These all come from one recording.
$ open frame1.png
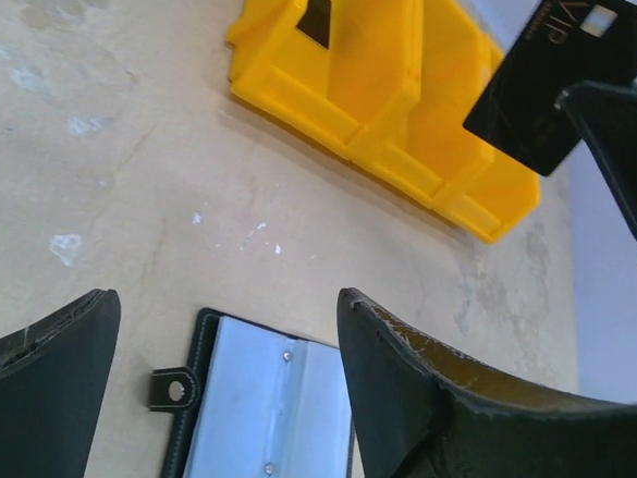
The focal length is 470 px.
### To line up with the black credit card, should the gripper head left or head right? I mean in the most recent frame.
right

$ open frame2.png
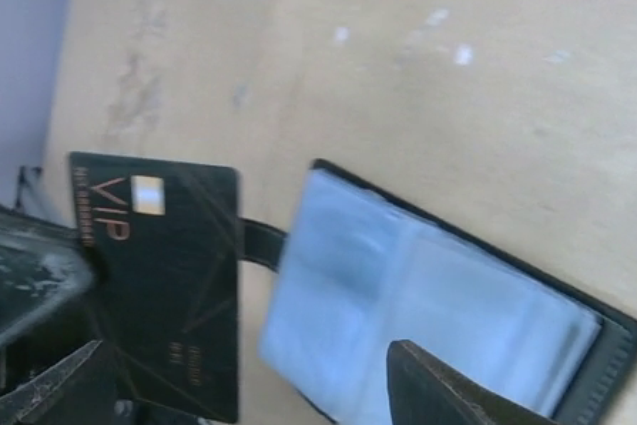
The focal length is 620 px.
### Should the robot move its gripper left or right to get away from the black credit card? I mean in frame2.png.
right

